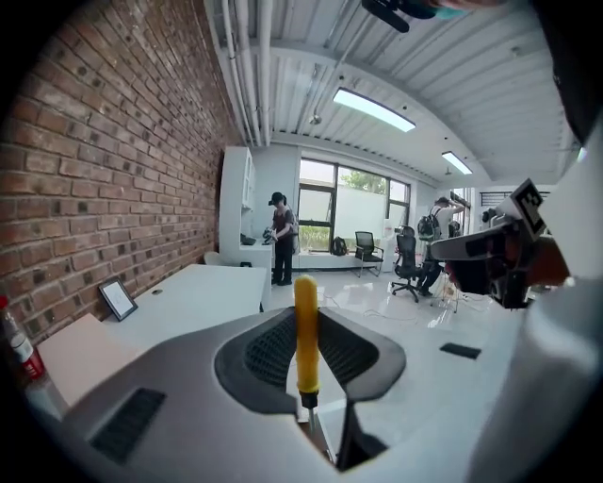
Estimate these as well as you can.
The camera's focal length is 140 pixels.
the person at x=280, y=238 depth estimate - 2.3 m.
nearer of the spot at x=208, y=144 and the spot at x=423, y=266 - The spot at x=208, y=144.
dist the person at x=280, y=238 to the spot at x=308, y=169 - 2.2 m.
